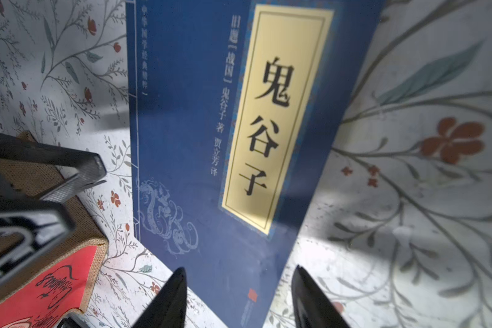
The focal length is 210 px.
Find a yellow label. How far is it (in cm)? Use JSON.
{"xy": [289, 30], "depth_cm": 8.4}
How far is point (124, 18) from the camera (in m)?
0.137
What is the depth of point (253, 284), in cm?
13.8
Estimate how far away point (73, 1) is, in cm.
15.9
